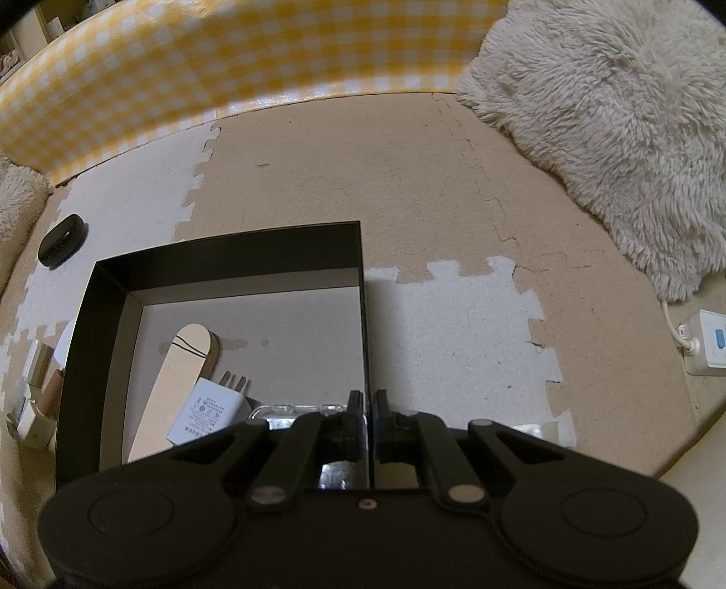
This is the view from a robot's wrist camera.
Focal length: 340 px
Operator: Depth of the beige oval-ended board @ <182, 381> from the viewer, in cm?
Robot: Around 19.9 centimeters
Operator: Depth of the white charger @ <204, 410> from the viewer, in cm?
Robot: Around 18.1 centimeters
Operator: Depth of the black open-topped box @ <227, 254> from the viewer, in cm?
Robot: Around 20.0 centimeters
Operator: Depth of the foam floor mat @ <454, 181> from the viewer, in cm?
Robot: Around 29.0 centimeters
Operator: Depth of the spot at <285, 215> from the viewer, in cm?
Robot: Around 28.0 centimeters
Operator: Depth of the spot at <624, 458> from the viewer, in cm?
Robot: Around 17.6 centimeters
